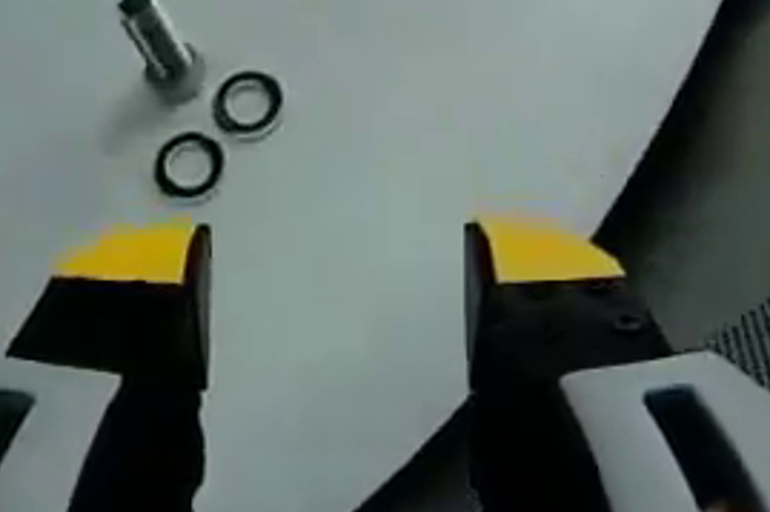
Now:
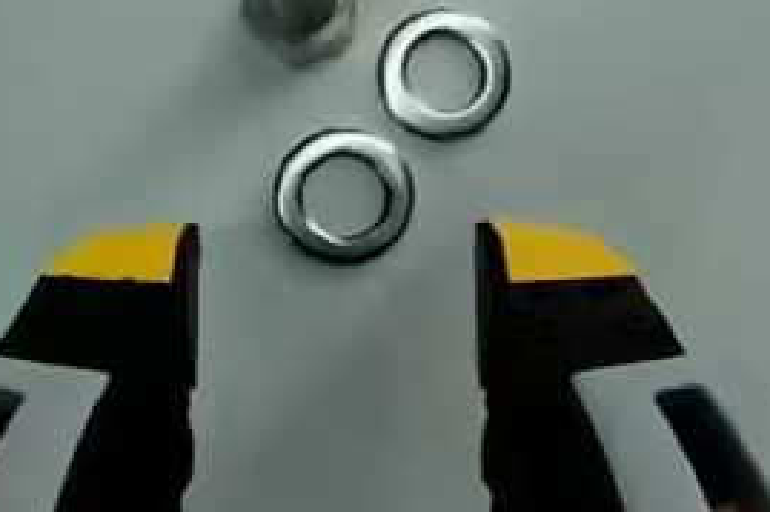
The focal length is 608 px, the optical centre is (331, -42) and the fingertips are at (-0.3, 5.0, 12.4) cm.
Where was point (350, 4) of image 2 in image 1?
[198, 67]
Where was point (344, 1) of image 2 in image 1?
[193, 65]
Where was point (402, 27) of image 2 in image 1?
[226, 80]
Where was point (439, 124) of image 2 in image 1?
[241, 134]
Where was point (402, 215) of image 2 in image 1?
[215, 182]
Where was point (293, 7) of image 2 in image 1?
[165, 67]
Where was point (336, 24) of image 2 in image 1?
[189, 79]
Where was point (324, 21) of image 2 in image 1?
[181, 76]
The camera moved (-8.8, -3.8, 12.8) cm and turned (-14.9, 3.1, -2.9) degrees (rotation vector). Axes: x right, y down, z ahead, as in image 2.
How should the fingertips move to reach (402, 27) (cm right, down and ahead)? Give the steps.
Match in image 1: (226, 80)
Lens distortion: small
Corrected for the turn = (226, 80) rotated by (14.9, -3.1, 2.9) degrees = (192, -86)
Disparity in x = 192 − 402 = -210 px
Pixels from centre = 192 − 331 = -139 px
Depth = (focal length × move right − pixels from centre × move ahead) ÷ disparity = (608 × (-8.8) − (-139) × 12.8) ÷ (-210) = (-5350.4 − (-1779.2)) ÷ (-210) = -3571.2 ÷ (-210) = 17.0 cm
Right of the camera = (x − centre x) × depth ÷ focal length = (402 − 331) × 17.0 ÷ 608 = 2.0 cm
Down from the camera = (y − centre y) × depth ÷ focal length = (27 − (-42)) × 17.0 ÷ 608 = 1.9 cm
From the fingertips = (right, down, depth) − fingertips = (2.0, 1.9, 17.0) − (-0.3, 5.0, 12.4) = (2.3, -3.1, 4.6) cm
Would the fingertips close on that exact spot? no
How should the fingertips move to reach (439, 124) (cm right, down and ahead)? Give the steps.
Match in image 1: (241, 134)
Lens distortion: small
Corrected for the turn = (241, 134) rotated by (14.9, -3.1, 2.9) degrees = (206, -33)
Disparity in x = 206 − 439 = -233 px
Pixels from centre = 206 − 331 = -125 px
Depth = (focal length × move right − pixels from centre × move ahead) ÷ disparity = (608 × (-8.8) − (-125) × 12.8) ÷ (-233) = (-5350.4 − (-1600)) ÷ (-233) = -3750.4 ÷ (-233) = 16.1 cm
Right of the camera ≈ 3.0 cm
Down from the camera ≈ 4.6 cm
From the fingertips = (right, down, depth) − fingertips = (3.0, 4.6, 16.1) − (-0.3, 5.0, 12.4) = (3.3, -0.4, 3.7) cm
Would the fingertips close on that exact spot? no
